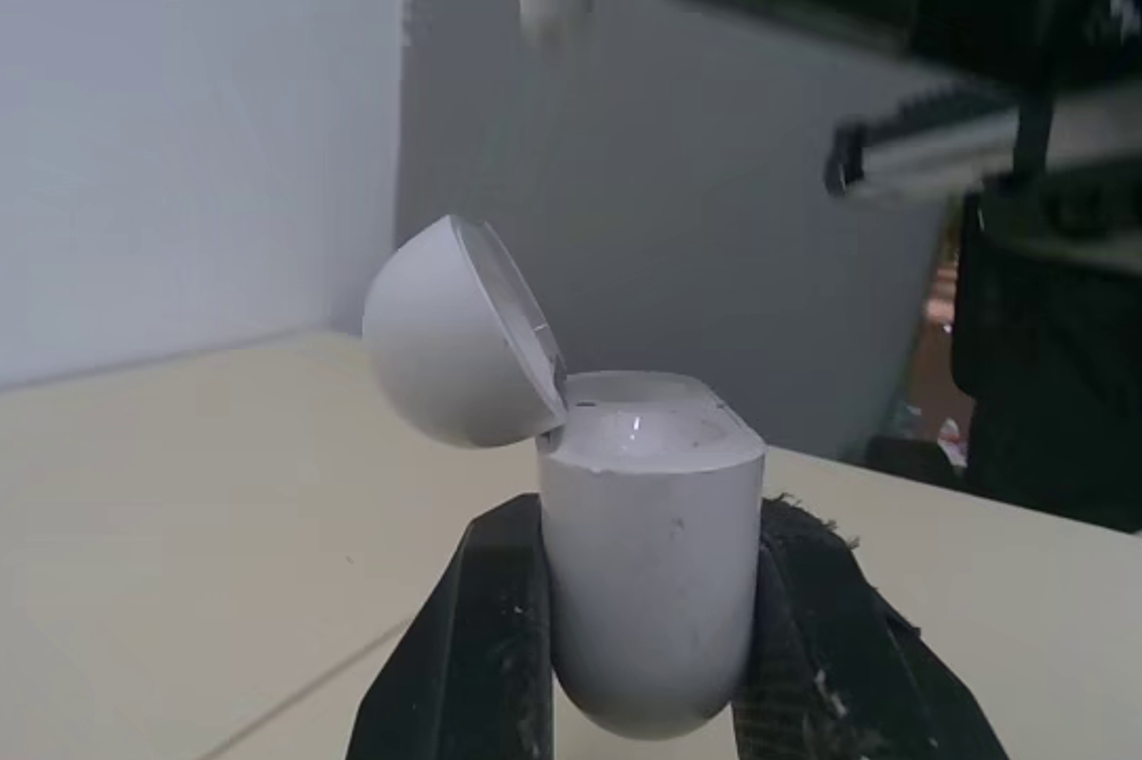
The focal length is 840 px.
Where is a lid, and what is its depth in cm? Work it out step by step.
Location: (466, 361)
Opposite edges: (408, 243), (508, 443)
Span in pixels = √((508 − 408)² + (443 − 243)²) = 224 px
True span ≈ 2.0 cm
Distance = focal length × true span ÷ span in pixels = 840 × 2.0 ÷ 224 = 7.5 cm
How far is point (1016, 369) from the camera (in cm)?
84.0
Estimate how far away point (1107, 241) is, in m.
0.100
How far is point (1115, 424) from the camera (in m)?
0.840
